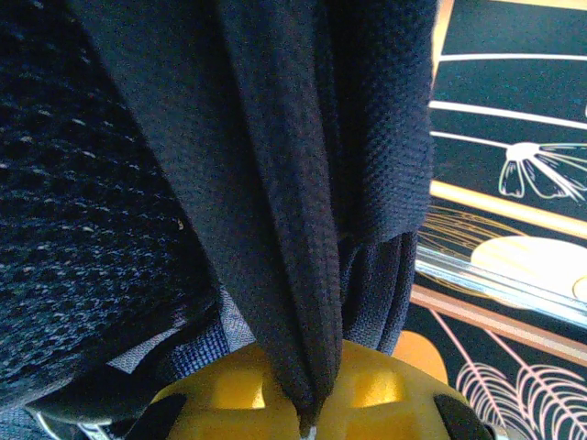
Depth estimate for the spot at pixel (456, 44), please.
about 40.1 centimeters
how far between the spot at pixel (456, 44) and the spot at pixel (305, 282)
about 43.7 centimeters
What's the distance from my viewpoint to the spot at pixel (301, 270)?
about 6.2 centimeters
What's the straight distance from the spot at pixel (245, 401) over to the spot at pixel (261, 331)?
about 1.7 centimeters
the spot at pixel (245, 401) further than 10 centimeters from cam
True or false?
false
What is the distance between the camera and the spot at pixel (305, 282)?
about 6.2 centimeters
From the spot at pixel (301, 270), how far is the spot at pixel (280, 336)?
about 1.4 centimeters
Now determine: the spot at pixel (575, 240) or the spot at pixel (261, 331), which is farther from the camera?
the spot at pixel (575, 240)
